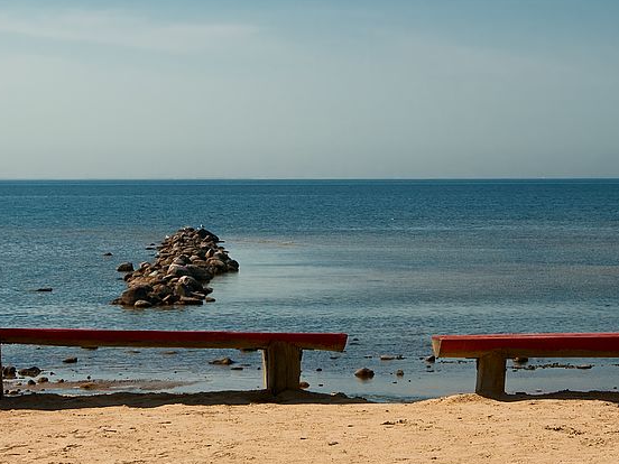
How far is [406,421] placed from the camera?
29.3ft

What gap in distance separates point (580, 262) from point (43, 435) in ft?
120

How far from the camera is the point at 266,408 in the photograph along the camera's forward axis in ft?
31.9

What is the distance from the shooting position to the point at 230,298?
31352 mm

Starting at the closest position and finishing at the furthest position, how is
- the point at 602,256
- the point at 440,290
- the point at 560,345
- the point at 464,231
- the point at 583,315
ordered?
1. the point at 560,345
2. the point at 583,315
3. the point at 440,290
4. the point at 602,256
5. the point at 464,231

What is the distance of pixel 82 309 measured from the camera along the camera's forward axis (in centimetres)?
2896

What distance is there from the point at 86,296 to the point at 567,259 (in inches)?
849

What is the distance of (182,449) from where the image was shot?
809 centimetres

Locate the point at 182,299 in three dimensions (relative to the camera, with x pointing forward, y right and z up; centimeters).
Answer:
(3013, -360, -193)

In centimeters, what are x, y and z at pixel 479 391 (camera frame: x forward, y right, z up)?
(1015, 165, -155)

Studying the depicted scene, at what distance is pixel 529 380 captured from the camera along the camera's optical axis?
16.3m

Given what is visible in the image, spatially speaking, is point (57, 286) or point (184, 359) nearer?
point (184, 359)

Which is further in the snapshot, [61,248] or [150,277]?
[61,248]

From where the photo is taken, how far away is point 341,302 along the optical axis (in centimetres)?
2875

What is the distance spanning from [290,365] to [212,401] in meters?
0.87

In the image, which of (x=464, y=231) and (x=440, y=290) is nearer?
(x=440, y=290)

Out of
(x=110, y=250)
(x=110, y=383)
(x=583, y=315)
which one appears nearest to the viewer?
(x=110, y=383)

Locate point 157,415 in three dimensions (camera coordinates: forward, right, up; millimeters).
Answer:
(9544, -1357, -1643)

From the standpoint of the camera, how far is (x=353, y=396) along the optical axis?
15.2 m

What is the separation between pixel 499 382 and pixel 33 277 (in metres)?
31.5

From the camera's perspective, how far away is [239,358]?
19.2 meters

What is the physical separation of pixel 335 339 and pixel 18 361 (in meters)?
10.1

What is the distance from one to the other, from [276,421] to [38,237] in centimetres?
6203
